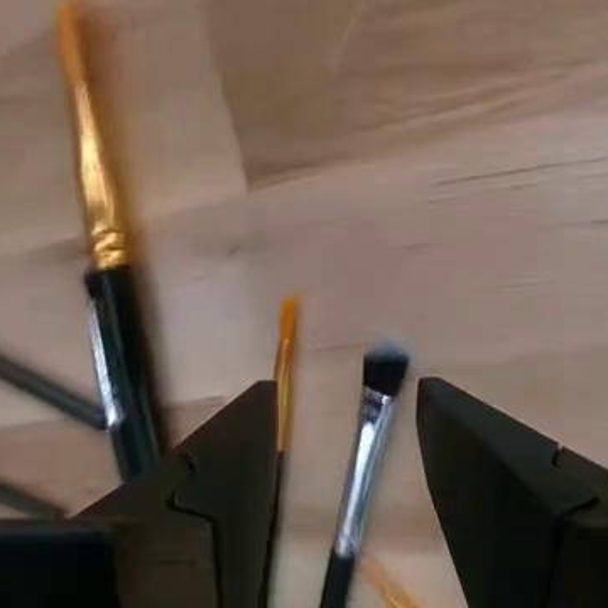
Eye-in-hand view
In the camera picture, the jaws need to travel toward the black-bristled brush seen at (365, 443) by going down.
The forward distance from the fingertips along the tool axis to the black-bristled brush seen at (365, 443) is 0.008 m.
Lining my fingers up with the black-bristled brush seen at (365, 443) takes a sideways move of 0.003 m right.
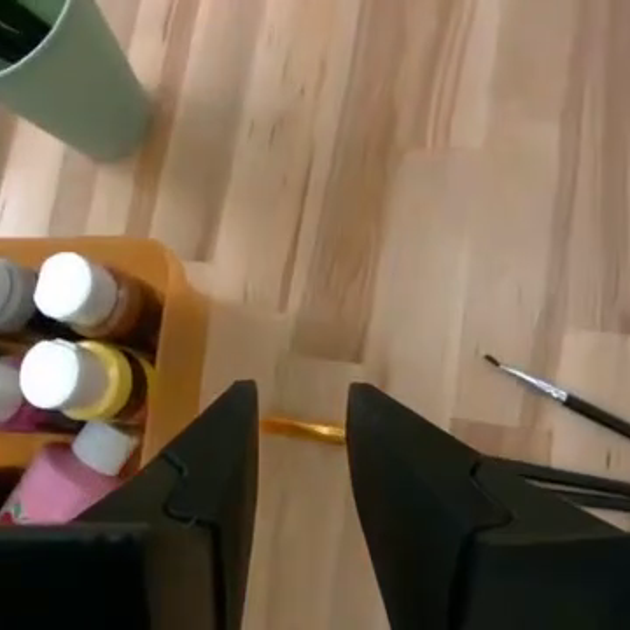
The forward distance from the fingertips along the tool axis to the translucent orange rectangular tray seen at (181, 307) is 0.158 m.
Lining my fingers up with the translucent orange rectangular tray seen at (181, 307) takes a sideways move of 0.043 m left.
